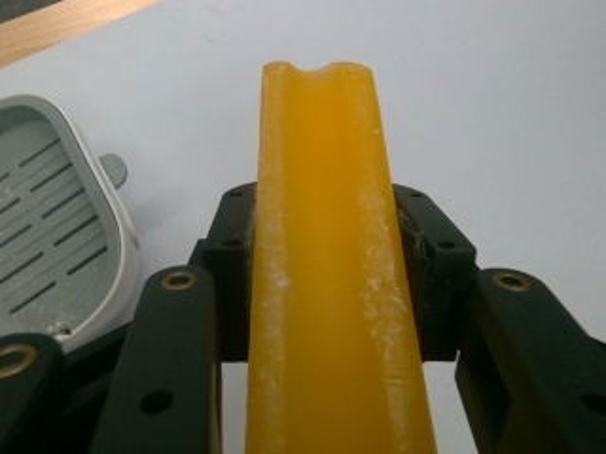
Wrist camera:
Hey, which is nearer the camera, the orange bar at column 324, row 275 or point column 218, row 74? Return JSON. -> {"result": "orange bar at column 324, row 275"}
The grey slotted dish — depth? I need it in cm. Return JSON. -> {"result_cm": 19.4}
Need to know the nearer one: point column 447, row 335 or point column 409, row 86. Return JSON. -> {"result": "point column 447, row 335"}
